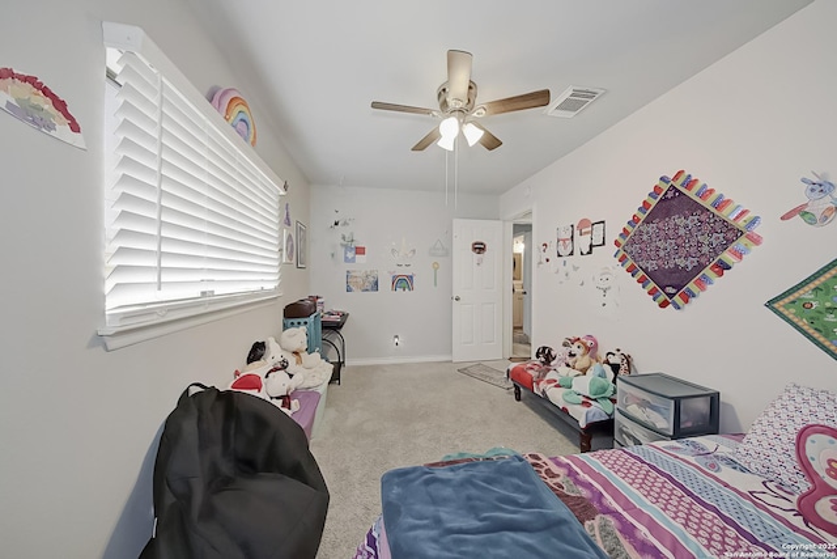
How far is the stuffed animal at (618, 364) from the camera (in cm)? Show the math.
Edge pixels: (616, 348), (627, 374)
True span ≈ 22.7 cm
Span in the image = √((627 − 616)² + (374 − 348)²) = 28 px
Focal length ≈ 280 px
Depth = focal length × true span ÷ span in the image = 280 × 22.7 ÷ 28 = 227.0 cm
